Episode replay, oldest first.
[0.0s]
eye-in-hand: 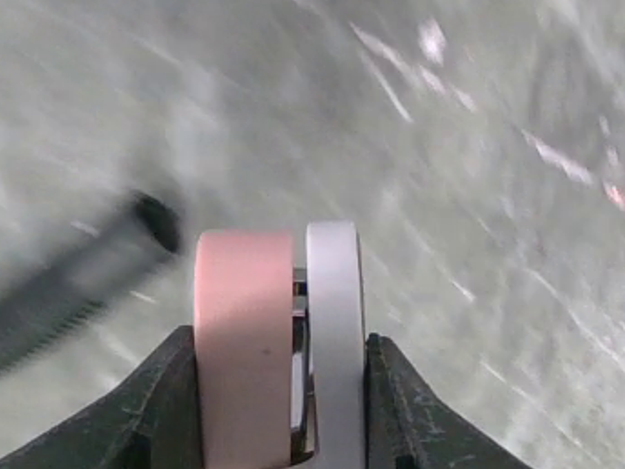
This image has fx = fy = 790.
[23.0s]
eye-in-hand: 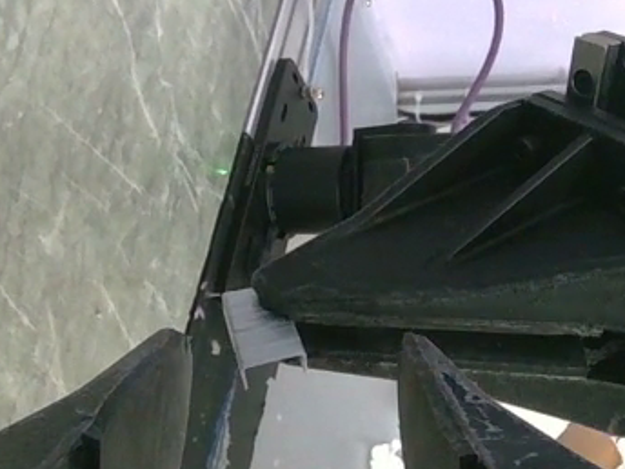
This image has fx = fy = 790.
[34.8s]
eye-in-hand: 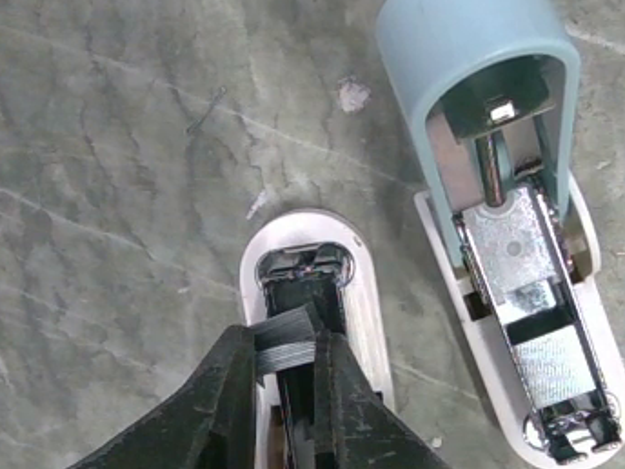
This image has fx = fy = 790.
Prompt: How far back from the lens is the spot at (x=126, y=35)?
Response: 16.2 cm

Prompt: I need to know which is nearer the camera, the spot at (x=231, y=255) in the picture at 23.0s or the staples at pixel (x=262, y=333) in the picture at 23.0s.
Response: the staples at pixel (x=262, y=333) in the picture at 23.0s

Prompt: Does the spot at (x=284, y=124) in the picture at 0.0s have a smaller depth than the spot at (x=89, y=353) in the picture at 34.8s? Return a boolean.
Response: false

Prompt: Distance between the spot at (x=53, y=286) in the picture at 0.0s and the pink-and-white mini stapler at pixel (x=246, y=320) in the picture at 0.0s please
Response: 14.2 cm

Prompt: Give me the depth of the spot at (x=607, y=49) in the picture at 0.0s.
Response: 21.7 cm

